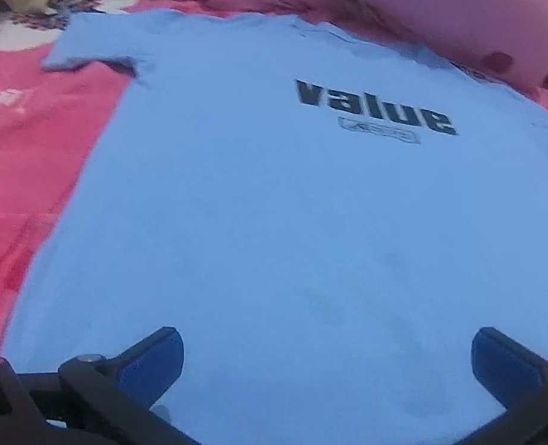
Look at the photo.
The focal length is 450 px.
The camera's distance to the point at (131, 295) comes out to 21 centimeters.
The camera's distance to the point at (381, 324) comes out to 23 centimeters.
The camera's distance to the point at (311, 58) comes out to 49 centimeters.
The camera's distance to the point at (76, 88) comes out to 35 centimeters.
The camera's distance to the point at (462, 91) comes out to 52 centimeters.
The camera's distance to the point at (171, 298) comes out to 22 centimeters.
